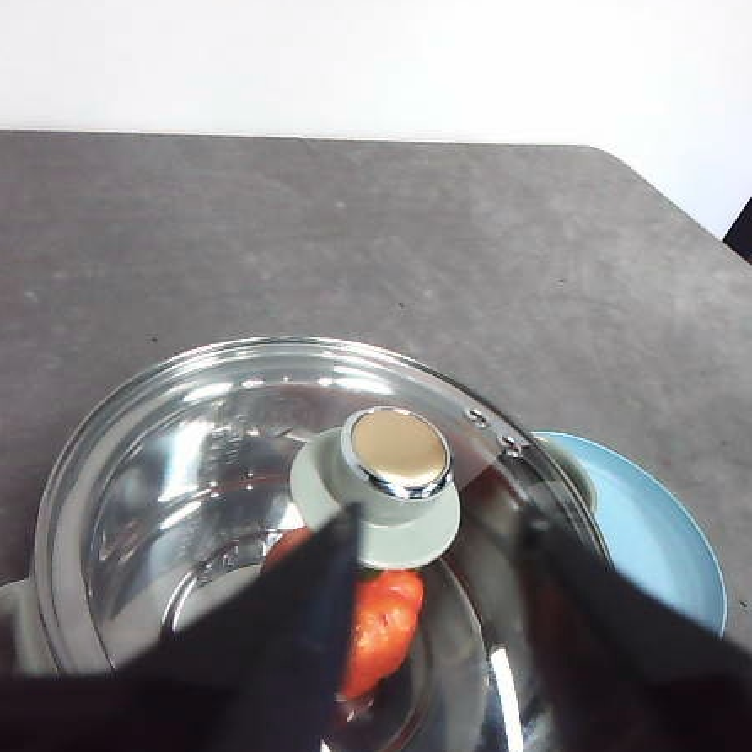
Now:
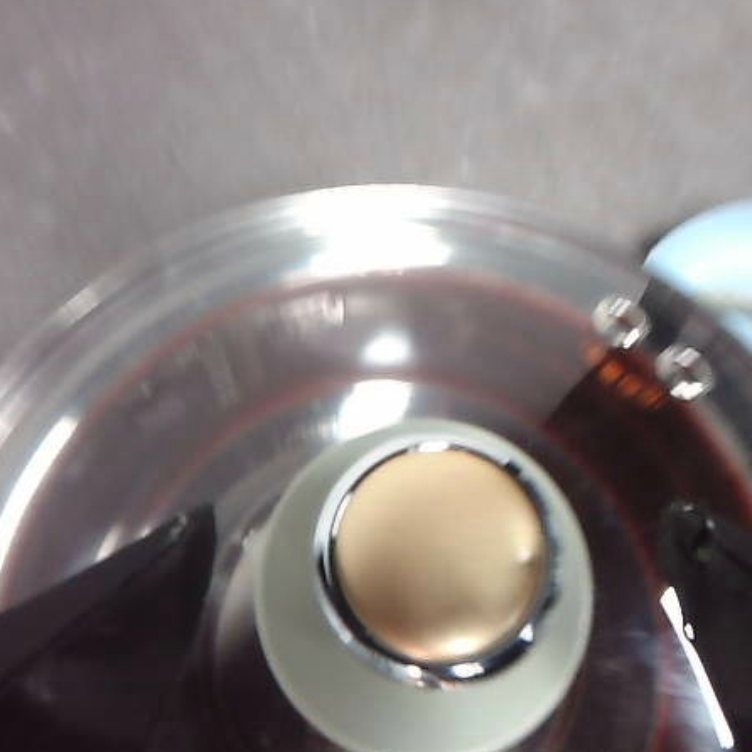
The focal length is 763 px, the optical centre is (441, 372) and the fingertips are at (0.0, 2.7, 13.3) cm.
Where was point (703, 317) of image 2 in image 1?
[522, 425]
